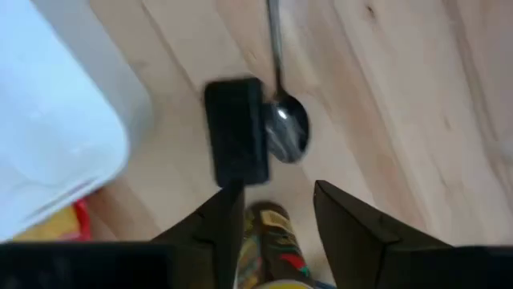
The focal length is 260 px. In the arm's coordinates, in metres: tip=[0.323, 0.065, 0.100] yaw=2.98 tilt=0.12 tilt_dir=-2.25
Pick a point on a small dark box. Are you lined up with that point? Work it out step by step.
Small dark box: at (236, 140)
Spot straight below the gripper: (272, 165)
Error right in the image ≈ -0.019 m
Error up in the image ≈ 0.014 m
Image right, in the arm's axes = (cos(yaw), sin(yaw)) = (cos(2.98), sin(2.98)) = (-0.987, 0.161)
Image up, in the arm's axes = (-sin(yaw), cos(yaw)) = (-0.161, -0.987)
Move = error right × image right + error up × image up = -0.019 × (-0.987, 0.161) + 0.014 × (-0.161, -0.987) = (0.016, -0.017) m
Target = tip + move = (0.323, 0.065) + (0.016, -0.017) = (0.339, 0.048) m
Distance to move = √(0.016² + (-0.017)²) = 0.023 m
Lined up (within 0.02 m)? 0.023 ≥ 0.02, so no
